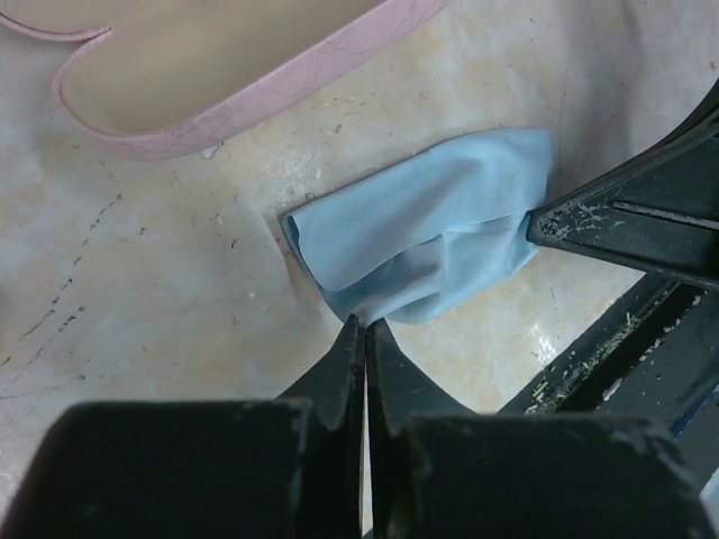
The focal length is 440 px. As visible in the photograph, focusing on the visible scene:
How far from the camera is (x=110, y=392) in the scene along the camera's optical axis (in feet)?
0.450

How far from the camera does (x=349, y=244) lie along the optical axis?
165 mm

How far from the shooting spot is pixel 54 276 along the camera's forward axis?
0.129m

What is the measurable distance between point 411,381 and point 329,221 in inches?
3.39

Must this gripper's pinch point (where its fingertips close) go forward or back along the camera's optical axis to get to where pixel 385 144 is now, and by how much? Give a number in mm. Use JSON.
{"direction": "forward", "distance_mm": 26}

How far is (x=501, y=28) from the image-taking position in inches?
7.83

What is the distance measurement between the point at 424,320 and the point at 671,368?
19.7 cm

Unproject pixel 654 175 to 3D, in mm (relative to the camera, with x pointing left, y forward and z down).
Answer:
(-116, 174, -38)

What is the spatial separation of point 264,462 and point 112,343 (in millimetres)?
128

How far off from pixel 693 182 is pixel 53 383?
0.237 metres

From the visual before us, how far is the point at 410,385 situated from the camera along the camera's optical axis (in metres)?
0.087

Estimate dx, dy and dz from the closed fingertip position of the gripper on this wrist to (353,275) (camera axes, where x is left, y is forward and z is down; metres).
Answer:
(0.005, 0.014, -0.017)

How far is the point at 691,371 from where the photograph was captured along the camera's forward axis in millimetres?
281

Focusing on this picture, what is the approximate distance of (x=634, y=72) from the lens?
24.3 cm

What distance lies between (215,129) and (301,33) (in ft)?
0.263

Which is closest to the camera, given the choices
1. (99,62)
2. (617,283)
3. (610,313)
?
(99,62)

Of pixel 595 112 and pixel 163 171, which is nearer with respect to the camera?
pixel 163 171

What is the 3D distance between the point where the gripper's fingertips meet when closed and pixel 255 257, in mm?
47

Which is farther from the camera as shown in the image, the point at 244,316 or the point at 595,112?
the point at 595,112

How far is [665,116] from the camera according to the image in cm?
25.8

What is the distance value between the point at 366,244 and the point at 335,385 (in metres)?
0.086

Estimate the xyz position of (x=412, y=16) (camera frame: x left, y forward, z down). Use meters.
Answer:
(-0.013, 0.122, -0.071)

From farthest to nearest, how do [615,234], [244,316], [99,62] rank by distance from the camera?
1. [615,234]
2. [244,316]
3. [99,62]

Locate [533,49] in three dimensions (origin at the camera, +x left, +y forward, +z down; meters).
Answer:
(-0.080, 0.208, -0.106)

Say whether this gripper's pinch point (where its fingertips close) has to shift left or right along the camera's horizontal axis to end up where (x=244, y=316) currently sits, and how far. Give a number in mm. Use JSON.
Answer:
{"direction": "left", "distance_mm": 44}

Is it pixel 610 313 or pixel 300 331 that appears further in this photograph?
pixel 610 313

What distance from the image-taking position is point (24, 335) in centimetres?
12.6
